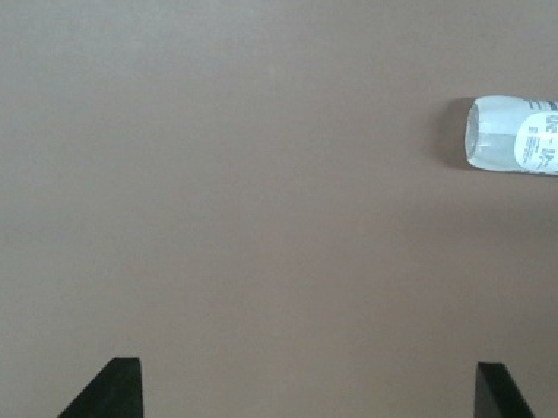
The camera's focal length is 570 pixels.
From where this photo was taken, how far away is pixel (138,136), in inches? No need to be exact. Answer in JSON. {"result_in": 25}
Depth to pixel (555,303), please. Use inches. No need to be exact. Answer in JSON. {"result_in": 25}
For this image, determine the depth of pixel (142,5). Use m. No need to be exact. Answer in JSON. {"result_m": 0.60}
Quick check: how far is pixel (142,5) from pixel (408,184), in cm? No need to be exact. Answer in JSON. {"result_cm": 34}
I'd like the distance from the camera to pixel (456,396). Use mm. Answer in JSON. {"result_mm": 671}
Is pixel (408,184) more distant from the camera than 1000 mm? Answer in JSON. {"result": false}
